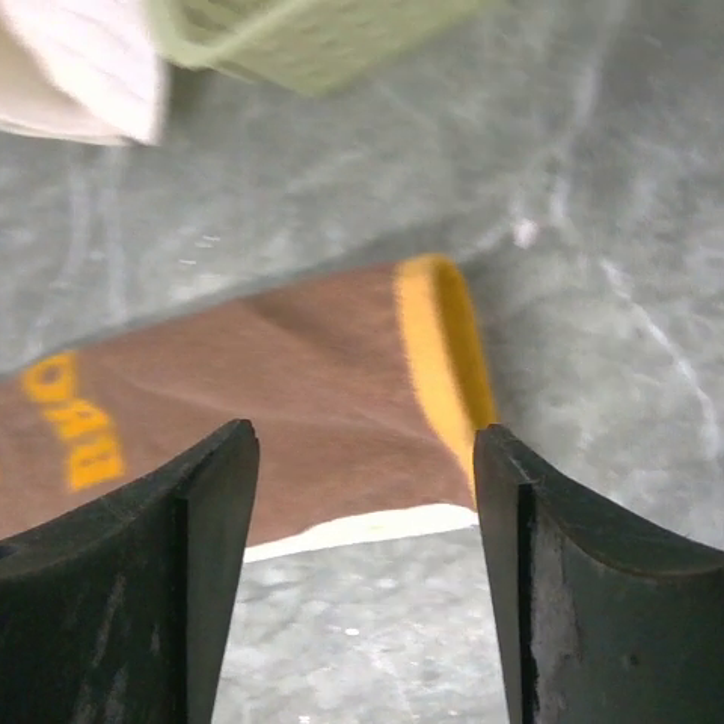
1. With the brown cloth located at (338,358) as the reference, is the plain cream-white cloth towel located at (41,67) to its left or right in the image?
Left
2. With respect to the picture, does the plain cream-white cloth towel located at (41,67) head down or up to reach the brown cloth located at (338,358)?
Down
